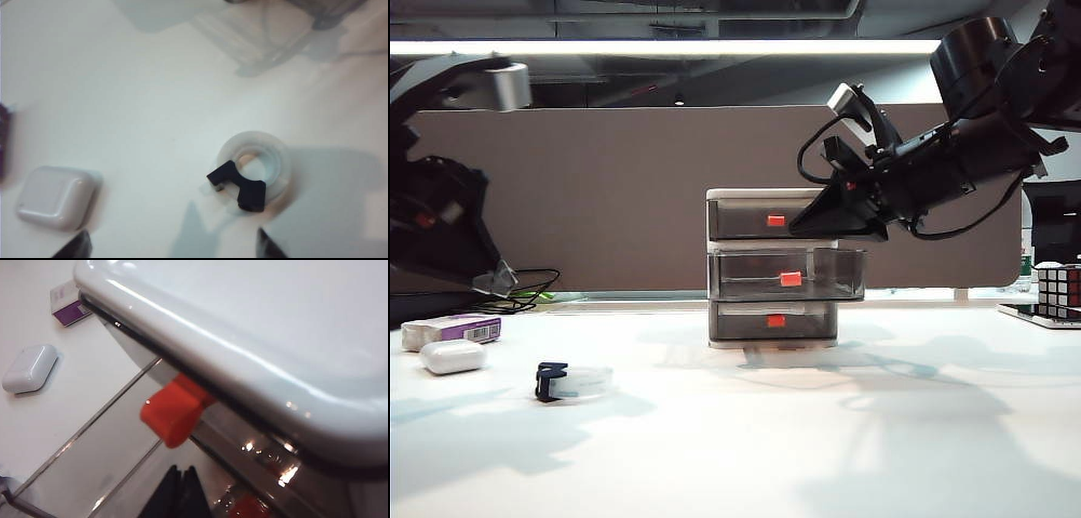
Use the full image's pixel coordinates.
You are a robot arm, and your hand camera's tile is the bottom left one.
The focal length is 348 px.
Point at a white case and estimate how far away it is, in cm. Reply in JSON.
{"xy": [30, 368], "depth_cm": 34.2}
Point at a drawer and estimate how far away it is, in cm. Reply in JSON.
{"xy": [296, 292], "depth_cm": 8.2}
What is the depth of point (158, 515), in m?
0.08
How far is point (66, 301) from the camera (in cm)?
39.8
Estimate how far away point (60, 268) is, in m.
0.54
